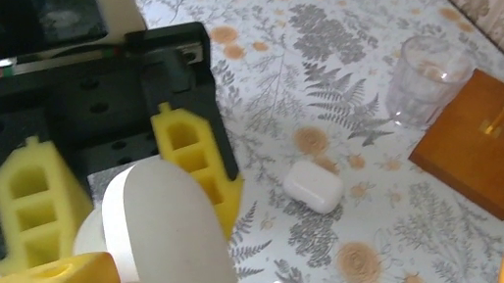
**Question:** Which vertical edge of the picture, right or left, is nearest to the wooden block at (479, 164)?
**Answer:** right

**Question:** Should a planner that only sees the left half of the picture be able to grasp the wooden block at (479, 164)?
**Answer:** no

